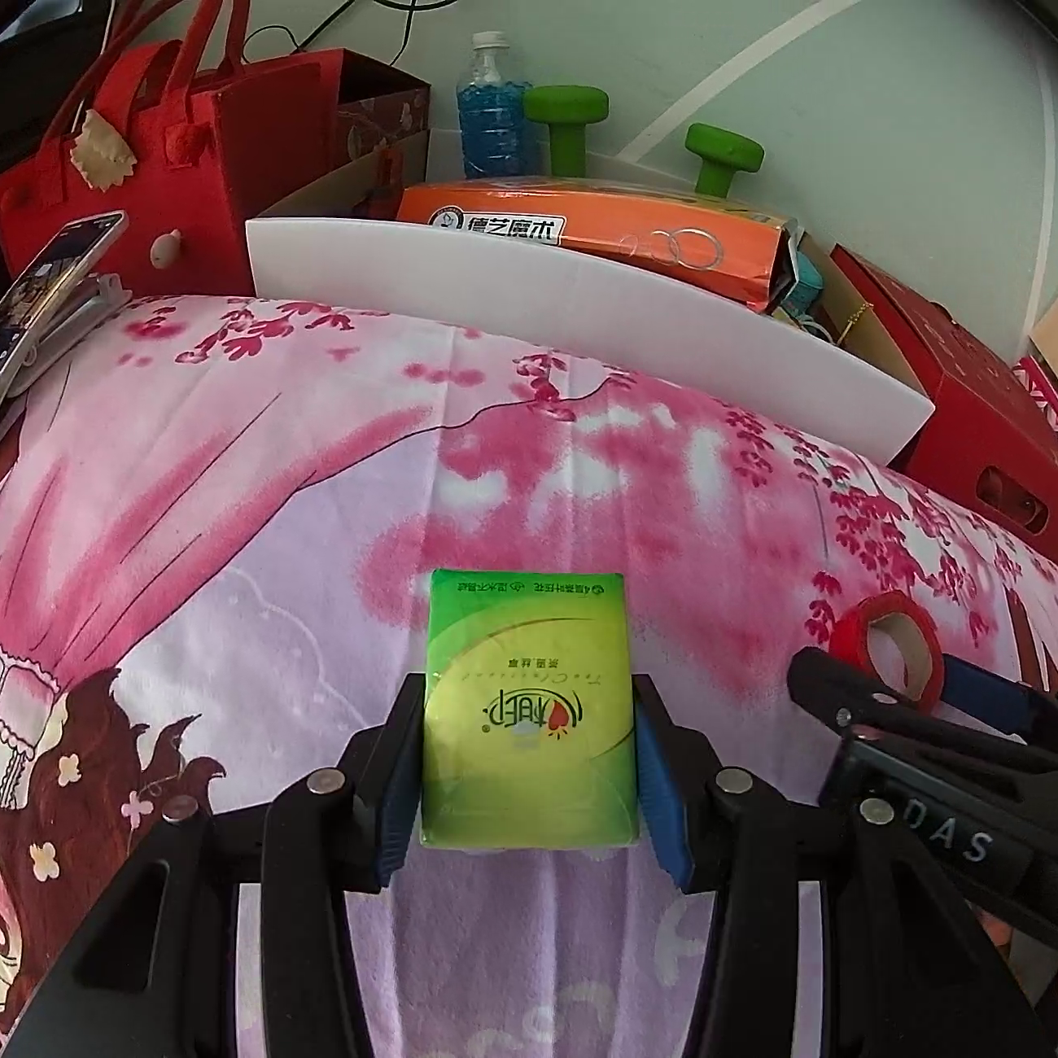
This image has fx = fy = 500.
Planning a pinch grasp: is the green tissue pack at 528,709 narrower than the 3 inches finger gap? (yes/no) yes
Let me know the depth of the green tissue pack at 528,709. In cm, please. 10.0 centimetres
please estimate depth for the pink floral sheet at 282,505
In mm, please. 146 millimetres
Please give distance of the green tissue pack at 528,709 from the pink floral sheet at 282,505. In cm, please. 10.2 centimetres
